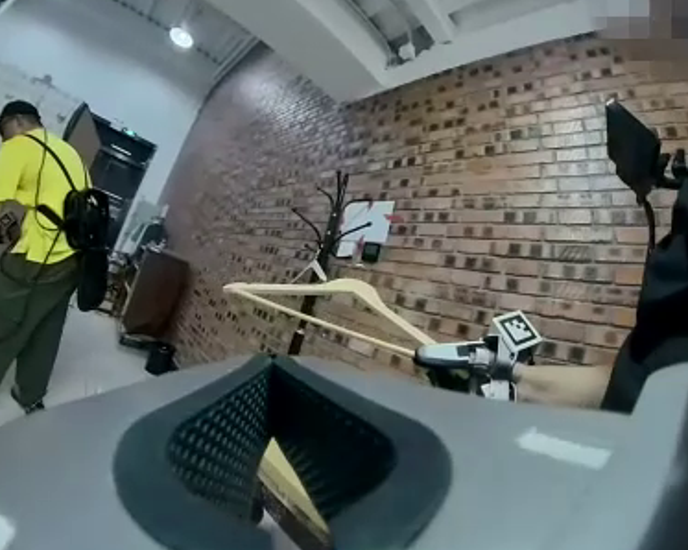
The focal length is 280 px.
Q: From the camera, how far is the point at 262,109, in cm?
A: 272.2 cm
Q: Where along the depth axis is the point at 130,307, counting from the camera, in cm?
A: 221.0 cm
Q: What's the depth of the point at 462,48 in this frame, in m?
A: 1.243 m
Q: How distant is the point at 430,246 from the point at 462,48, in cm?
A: 114.2 cm
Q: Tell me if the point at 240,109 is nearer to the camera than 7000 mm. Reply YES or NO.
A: YES
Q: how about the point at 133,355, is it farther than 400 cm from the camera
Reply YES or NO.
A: NO
